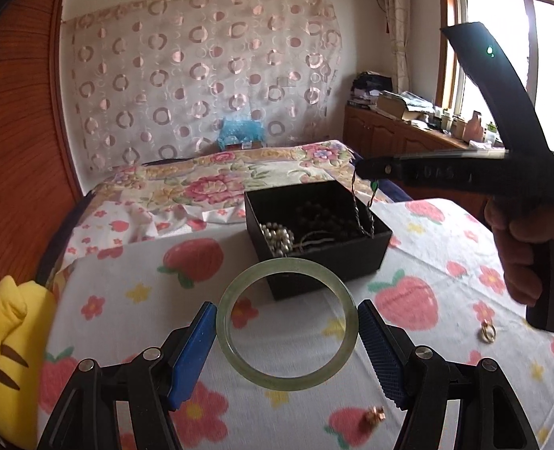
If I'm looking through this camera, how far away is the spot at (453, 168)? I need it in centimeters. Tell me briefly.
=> Looks like 9.7 centimeters.
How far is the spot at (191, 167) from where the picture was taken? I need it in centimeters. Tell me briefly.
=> Roughly 123.0 centimeters.
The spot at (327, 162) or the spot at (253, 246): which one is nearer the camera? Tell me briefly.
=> The spot at (253, 246) sits closer.
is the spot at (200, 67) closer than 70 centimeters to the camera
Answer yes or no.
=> no
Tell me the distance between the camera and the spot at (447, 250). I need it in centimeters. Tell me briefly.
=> Maybe 28.9 centimeters.
